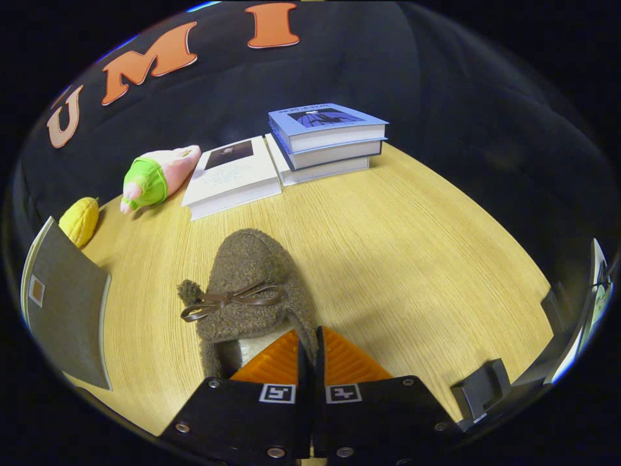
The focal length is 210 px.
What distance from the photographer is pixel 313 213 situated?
11.44 inches

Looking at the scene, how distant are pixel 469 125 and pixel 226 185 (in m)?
0.804

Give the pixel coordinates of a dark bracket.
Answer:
(482, 389)

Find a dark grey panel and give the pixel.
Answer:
(68, 310)

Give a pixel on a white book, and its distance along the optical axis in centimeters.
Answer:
(232,177), 32.9 centimeters

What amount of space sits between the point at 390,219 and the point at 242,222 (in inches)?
8.10

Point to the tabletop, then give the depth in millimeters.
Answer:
[410, 259], 212 millimeters

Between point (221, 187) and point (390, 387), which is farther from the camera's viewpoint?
point (221, 187)

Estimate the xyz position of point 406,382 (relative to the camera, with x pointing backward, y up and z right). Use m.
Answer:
(-0.059, -0.070, 0.040)

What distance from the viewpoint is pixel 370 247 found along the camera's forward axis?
23.3 centimetres

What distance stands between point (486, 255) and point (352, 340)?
203 millimetres

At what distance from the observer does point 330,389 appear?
61mm

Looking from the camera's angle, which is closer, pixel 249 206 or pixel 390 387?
pixel 390 387

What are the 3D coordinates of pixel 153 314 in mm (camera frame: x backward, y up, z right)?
(-185, -110, -190)

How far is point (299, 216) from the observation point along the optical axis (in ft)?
0.948

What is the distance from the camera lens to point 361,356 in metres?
0.095

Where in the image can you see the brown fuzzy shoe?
(246,285)

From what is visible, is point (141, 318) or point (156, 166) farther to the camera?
point (156, 166)

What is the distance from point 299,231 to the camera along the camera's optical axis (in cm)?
26.6

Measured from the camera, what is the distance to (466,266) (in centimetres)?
19.2

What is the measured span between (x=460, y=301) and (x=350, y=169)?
0.985ft

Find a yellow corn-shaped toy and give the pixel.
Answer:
[80, 222]

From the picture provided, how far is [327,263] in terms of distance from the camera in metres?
0.223
